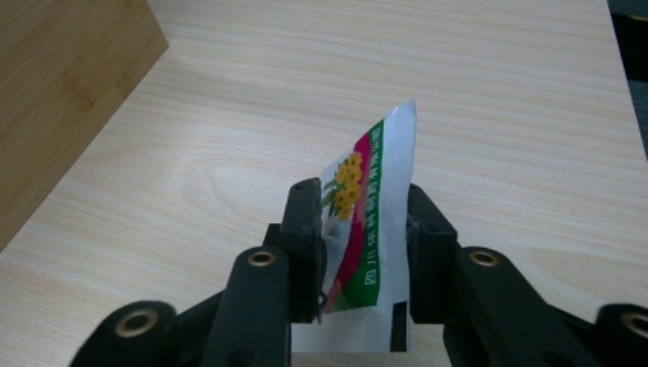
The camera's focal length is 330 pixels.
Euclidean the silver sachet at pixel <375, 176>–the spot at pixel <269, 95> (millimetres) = 135
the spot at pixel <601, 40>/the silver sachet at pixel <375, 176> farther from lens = spot at pixel <601, 40>
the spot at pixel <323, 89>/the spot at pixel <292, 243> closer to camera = spot at pixel <292, 243>
